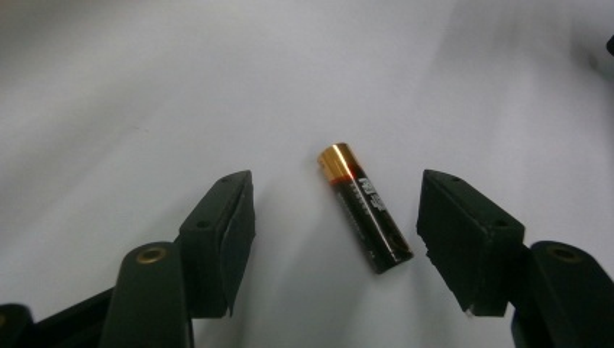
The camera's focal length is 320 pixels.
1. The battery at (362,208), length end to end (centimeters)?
4.9 cm
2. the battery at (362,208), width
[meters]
0.014 m
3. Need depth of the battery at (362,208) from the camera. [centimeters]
11.2 cm
